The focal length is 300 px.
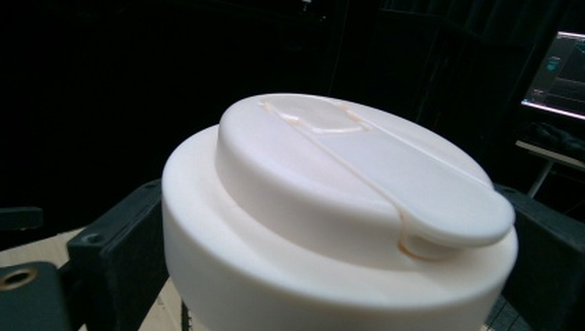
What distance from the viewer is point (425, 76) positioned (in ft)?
4.810

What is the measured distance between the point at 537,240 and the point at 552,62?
1.852 meters

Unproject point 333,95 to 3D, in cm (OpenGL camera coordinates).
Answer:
(21.9, 37.0, -159.8)

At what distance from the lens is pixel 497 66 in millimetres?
1384

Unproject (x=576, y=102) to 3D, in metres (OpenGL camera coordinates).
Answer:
(1.332, 0.294, -1.400)

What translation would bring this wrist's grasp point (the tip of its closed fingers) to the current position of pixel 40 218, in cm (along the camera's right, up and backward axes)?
(-29.3, -5.4, -22.4)

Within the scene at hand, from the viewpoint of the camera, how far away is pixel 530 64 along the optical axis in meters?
1.325

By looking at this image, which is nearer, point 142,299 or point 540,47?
point 142,299

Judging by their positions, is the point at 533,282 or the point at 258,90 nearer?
the point at 533,282

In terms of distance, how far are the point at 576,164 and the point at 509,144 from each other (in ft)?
1.325

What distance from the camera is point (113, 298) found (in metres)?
0.061

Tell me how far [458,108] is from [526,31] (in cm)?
42.9

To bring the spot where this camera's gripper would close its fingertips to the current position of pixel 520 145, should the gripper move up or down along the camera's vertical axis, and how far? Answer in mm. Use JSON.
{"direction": "up", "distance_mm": 89}

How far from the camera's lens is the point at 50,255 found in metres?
0.409

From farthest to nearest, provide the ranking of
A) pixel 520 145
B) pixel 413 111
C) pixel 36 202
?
pixel 413 111
pixel 520 145
pixel 36 202

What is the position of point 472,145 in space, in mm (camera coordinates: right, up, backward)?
(894, 98, -1477)

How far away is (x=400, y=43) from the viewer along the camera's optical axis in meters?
1.431

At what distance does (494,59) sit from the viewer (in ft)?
4.606

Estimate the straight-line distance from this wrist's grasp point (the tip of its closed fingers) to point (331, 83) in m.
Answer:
1.497

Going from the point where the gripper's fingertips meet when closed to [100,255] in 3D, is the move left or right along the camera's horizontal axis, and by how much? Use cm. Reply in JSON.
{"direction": "left", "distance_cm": 4.6}

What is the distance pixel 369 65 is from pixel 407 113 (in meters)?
0.318

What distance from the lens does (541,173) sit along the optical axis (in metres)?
1.554

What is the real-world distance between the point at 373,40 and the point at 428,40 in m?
0.262

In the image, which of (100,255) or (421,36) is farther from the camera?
(421,36)

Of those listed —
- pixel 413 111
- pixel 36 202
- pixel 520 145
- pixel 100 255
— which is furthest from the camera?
pixel 413 111

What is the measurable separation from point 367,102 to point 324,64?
322 millimetres

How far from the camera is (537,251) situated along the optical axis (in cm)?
7.0
